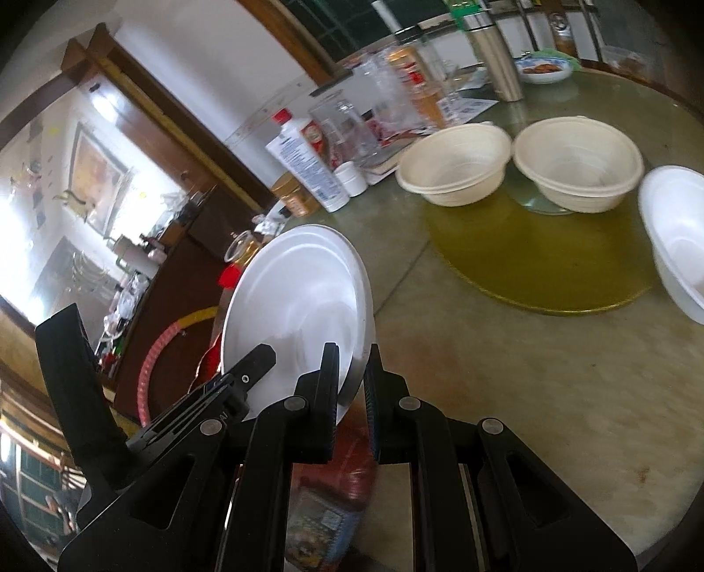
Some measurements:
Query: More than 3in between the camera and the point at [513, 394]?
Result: yep
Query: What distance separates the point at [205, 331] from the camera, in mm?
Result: 1048
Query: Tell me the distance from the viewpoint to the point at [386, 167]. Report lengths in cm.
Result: 41.1
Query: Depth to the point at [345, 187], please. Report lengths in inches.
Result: 16.5
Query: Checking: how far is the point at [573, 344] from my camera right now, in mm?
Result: 161
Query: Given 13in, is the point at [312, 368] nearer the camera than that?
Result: yep
